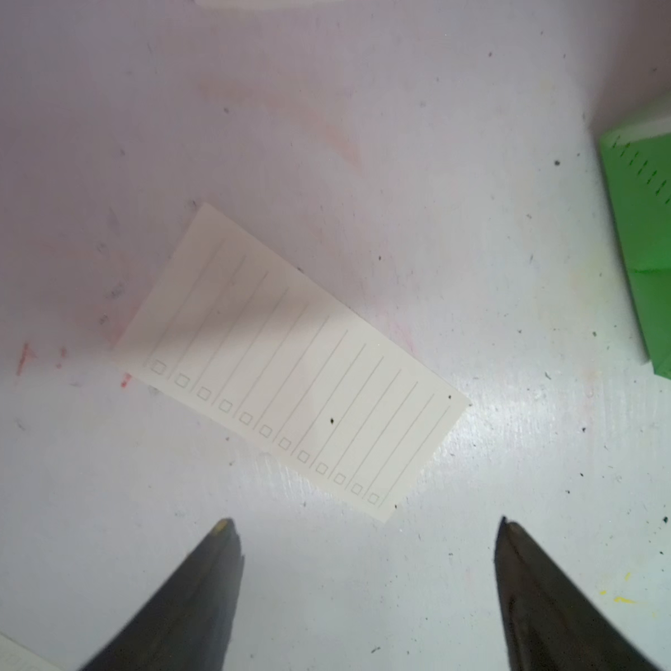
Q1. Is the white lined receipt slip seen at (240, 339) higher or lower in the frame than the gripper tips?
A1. Higher

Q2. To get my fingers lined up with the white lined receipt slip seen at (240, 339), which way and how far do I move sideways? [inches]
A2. 2.0 in left

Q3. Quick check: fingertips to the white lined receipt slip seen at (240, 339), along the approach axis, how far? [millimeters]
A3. Around 74 mm

